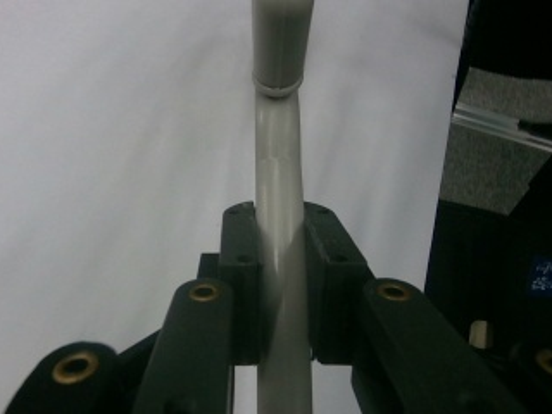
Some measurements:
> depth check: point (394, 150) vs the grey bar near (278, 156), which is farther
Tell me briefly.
It would be point (394, 150).
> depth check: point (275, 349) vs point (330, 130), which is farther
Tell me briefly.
It would be point (330, 130).
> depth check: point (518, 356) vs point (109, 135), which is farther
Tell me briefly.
It would be point (109, 135).
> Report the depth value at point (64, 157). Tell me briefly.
I'd estimate 24 centimeters.
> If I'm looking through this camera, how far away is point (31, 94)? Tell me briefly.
Somewhere near 27 centimeters.
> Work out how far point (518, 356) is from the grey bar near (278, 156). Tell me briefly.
Roughly 8 centimeters in a straight line.
